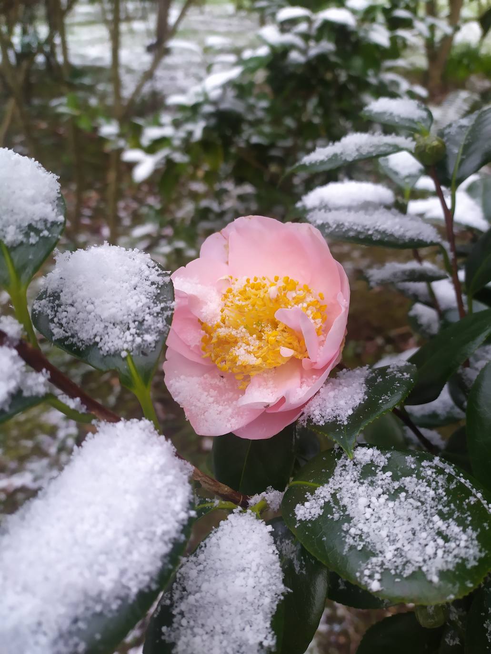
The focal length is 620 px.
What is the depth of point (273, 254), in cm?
23.1
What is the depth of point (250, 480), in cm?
23.6
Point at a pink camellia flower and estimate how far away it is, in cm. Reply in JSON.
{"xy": [256, 328], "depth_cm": 22.5}
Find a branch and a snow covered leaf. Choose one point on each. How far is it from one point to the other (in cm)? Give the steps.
Branch: pixel (450, 241), depth ≈ 28.2 cm
Snow covered leaf: pixel (106, 309), depth ≈ 19.3 cm
Difference in the image plane ≈ 14.0 cm
Depth difference = 28.2 - 19.3 = 8.9 cm
Total distance = sqrt(difference in the image plane^2 + depth difference^2) = sqrt(14.0^2 + 8.9^2) = 16.6 cm
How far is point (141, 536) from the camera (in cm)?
16.0
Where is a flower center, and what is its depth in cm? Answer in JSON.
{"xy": [260, 325], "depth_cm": 22.6}
